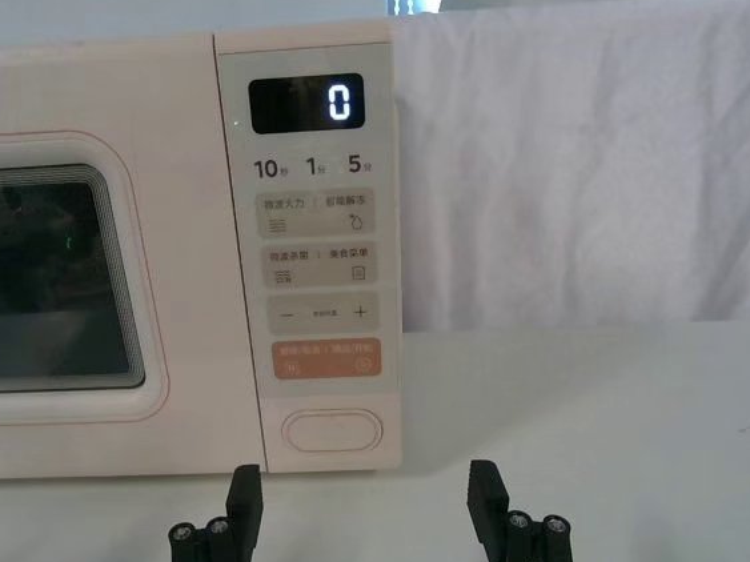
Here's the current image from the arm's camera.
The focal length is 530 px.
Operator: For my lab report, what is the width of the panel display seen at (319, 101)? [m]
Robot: Roughly 0.023 m
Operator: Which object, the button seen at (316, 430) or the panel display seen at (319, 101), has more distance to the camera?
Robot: The button
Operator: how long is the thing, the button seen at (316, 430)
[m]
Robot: Roughly 0.057 m
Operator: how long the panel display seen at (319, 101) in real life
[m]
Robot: Roughly 0.052 m
